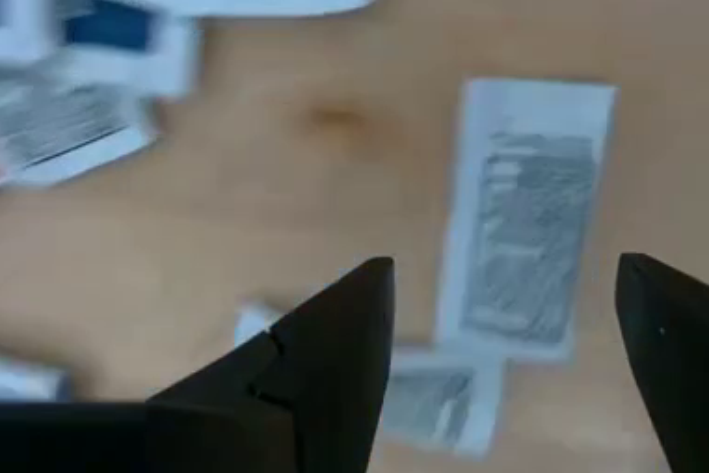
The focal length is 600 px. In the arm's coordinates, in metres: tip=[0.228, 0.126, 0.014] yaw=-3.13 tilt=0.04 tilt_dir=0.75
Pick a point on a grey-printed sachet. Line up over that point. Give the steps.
Grey-printed sachet: pixel (521, 215)
Spot straight below the gripper: (496, 233)
Offset right in the image ≈ 0.005 m
Offset up in the image ≈ 0.004 m
Image right, in the arm's axes = (cos(yaw), sin(yaw)) = (cos(-3.13), sin(-3.13)) = (-1.000, -0.012)
Image up, in the arm's axes = (-sin(yaw), cos(yaw)) = (0.012, -1.000)
Move = offset right * image right + offset up * image up = 0.005 * (-1.000, -0.012) + 0.004 * (0.012, -1.000) = (-0.005, -0.004) m
New position = tip + move = (0.228, 0.126) + (-0.005, -0.004) = (0.223, 0.122) m
Distance to move = sqrt((-0.005)^2 + (-0.004)^2) = 0.006 m
Lined up before moving (within 0.02 m)? 0.006 < 0.02, so yes
